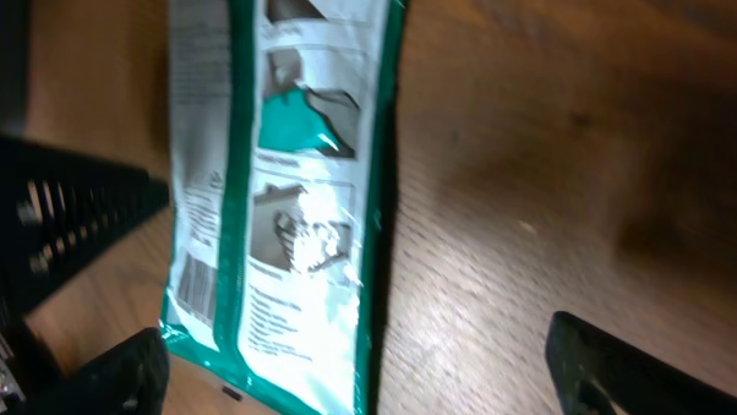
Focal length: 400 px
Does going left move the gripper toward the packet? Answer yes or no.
yes
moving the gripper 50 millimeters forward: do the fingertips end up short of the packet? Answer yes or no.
yes
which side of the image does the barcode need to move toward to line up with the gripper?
right
